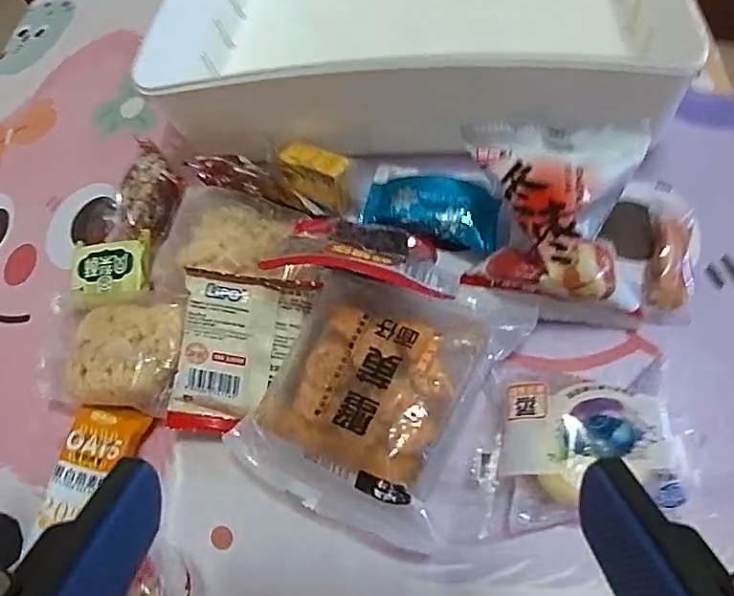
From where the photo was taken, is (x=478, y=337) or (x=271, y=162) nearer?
(x=478, y=337)

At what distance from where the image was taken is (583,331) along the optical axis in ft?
0.946

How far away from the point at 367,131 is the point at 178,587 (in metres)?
0.267

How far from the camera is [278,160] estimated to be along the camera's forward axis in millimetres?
337

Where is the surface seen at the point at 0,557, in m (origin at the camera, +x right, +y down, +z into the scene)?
(-0.119, 0.084, 0.150)

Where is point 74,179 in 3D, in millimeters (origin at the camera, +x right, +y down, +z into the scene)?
(-222, -90, 398)

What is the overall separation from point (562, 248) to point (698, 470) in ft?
0.435

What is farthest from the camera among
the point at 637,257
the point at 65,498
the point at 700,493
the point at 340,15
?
the point at 340,15

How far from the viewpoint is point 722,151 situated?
31.3cm

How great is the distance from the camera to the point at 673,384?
268 millimetres

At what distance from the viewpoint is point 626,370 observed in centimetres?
27.6

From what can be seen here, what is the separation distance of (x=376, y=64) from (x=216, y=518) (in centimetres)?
24.3

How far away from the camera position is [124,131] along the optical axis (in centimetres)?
40.7

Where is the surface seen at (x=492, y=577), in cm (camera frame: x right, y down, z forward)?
(5.9, 13.1, 24.9)

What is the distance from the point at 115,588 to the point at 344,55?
377 millimetres

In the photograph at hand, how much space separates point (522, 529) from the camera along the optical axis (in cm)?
25.5

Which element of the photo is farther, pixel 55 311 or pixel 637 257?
pixel 55 311

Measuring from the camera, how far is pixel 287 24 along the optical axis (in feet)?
1.367

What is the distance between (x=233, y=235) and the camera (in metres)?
0.305

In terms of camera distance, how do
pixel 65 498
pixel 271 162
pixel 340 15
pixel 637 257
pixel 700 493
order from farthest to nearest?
pixel 340 15, pixel 271 162, pixel 637 257, pixel 65 498, pixel 700 493

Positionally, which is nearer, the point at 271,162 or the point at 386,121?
the point at 386,121

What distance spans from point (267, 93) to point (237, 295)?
0.107 metres

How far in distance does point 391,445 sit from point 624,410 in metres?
0.101
